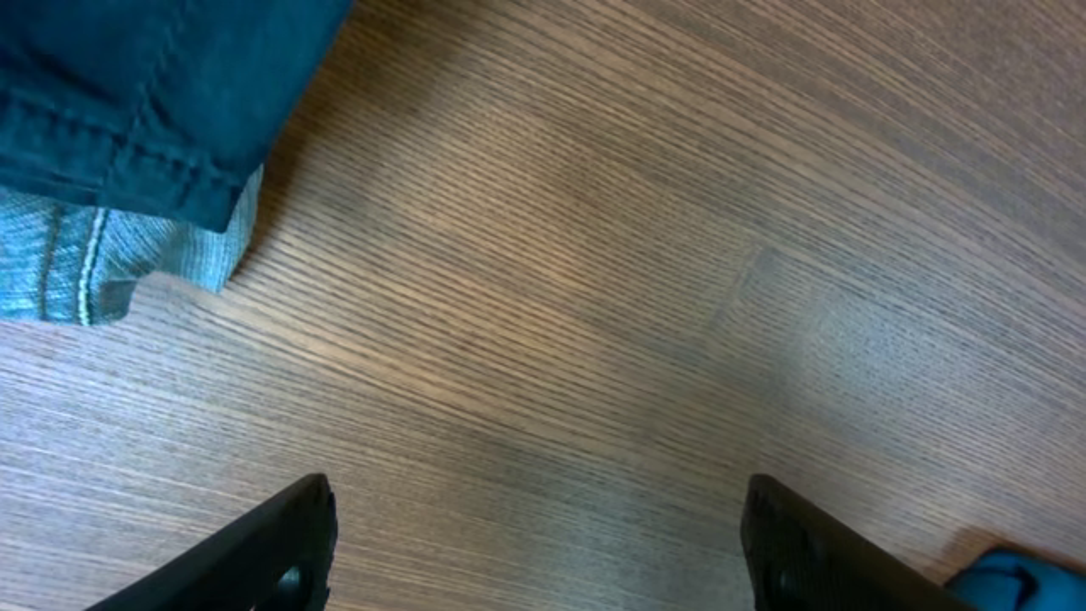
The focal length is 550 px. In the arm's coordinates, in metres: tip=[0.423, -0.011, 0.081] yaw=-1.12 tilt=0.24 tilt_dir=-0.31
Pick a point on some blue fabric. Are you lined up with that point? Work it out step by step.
Blue fabric: pixel (153, 85)
Spot straight below the gripper: (496, 330)
Error right in the picture ~ -0.063 m
Error up in the picture ~ 0.069 m
Picture right, in the arm's axes = (cos(yaw), sin(yaw)) = (cos(-1.12), sin(-1.12)) = (0.436, -0.900)
Picture up, in the arm's axes = (-sin(yaw), cos(yaw)) = (0.900, 0.436)
Move = error right * picture right + error up * picture up = -0.063 * (0.436, -0.900) + 0.069 * (0.900, 0.436) = (0.035, 0.087) m
Target = tip + move = (0.423, -0.011) + (0.035, 0.087) = (0.458, 0.076) m
Distance to move = sqrt(0.035**2 + 0.087**2) = 0.094 m
Lined up (within 0.02 m)? 0.094 >= 0.02, so no
